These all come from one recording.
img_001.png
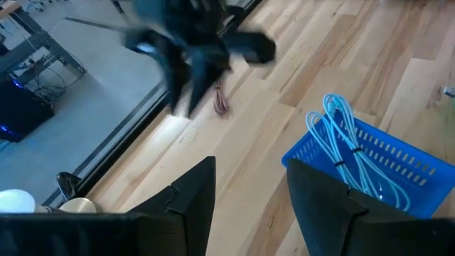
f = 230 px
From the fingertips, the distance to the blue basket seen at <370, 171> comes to 0.28 m.
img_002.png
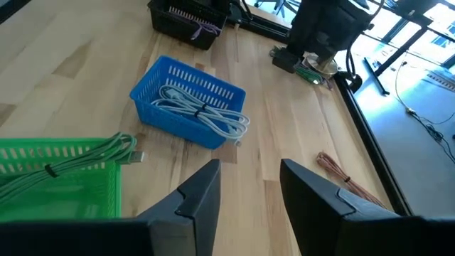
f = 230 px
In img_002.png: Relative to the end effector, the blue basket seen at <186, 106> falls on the left.
